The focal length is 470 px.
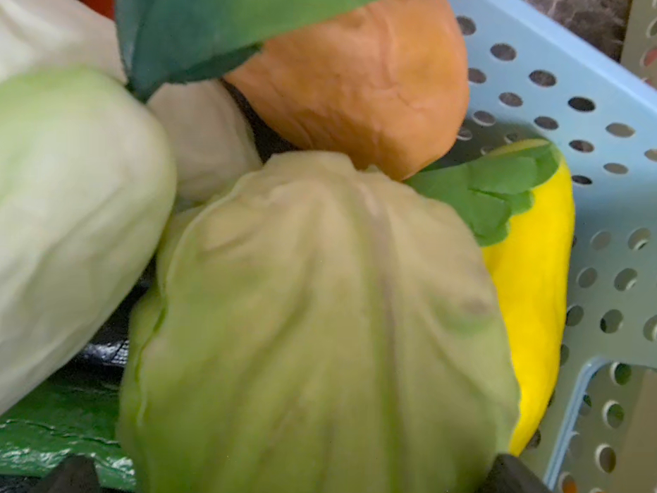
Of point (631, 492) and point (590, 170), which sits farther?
point (590, 170)

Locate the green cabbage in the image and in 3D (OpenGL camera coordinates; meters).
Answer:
(313,364), at (-0.003, -0.019, -0.085)

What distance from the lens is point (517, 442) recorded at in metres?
0.159

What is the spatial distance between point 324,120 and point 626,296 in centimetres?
11.7

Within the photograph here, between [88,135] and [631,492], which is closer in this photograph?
[88,135]

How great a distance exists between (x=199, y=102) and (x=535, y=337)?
123mm

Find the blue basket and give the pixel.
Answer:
(643, 202)

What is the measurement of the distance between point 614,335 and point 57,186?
168 millimetres

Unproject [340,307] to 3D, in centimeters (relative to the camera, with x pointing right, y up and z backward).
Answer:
(0.2, -1.0, -8.7)

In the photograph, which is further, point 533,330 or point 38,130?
point 533,330

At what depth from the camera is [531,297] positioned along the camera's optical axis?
159mm

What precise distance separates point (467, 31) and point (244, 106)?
73 millimetres

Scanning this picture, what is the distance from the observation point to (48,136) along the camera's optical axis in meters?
0.076

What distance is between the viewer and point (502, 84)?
0.160 meters

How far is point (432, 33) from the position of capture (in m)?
0.120

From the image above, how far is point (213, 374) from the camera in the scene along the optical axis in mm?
86

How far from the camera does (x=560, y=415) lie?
0.169m

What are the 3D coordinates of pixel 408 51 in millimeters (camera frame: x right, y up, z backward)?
(19, 45, -117)

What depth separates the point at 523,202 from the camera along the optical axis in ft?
0.531
